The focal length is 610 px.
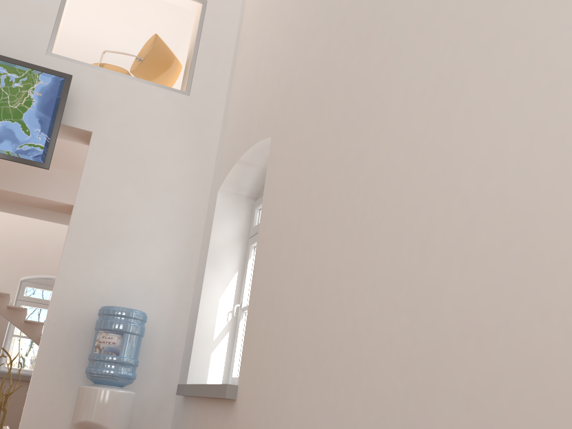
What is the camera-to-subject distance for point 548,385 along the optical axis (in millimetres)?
1460

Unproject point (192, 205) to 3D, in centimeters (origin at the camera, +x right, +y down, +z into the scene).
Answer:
(-84, -8, 549)

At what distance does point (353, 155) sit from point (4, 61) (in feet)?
11.4

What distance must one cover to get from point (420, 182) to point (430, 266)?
34cm

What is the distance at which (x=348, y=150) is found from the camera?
286 cm

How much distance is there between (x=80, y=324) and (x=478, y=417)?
3.90 metres

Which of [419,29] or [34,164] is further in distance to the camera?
[34,164]

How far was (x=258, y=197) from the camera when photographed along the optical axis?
5313mm

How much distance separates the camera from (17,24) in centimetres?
529

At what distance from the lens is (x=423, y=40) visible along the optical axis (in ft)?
7.89

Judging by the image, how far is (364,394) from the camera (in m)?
2.24

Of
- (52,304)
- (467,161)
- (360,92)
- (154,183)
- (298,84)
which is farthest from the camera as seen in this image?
(154,183)

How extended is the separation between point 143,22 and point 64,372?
3.25 meters

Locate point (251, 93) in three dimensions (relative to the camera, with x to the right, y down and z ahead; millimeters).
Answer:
(-276, -986, 4926)

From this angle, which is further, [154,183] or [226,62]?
[226,62]

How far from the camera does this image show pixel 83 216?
5101 mm

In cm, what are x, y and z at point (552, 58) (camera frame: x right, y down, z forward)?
(74, -44, 169)

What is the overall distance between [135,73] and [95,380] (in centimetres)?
276

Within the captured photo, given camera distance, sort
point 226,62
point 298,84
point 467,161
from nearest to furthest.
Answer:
point 467,161
point 298,84
point 226,62

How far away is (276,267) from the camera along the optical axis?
11.3ft

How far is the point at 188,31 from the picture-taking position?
19.5 ft

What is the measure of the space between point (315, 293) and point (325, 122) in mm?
932

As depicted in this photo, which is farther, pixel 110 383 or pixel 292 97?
pixel 110 383
